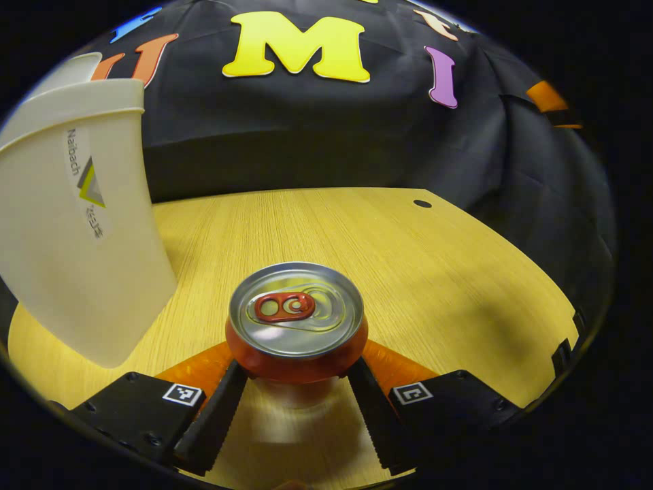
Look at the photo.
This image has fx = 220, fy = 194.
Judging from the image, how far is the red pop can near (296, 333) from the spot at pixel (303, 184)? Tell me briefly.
51.8 cm
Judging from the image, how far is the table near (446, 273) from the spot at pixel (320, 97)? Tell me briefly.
47.3 cm
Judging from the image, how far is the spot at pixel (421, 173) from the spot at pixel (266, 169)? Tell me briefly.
46.6 cm
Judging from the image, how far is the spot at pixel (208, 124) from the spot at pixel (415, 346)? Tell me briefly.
55.3 cm
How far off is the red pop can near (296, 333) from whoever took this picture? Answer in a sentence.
The depth is 8.3 cm.
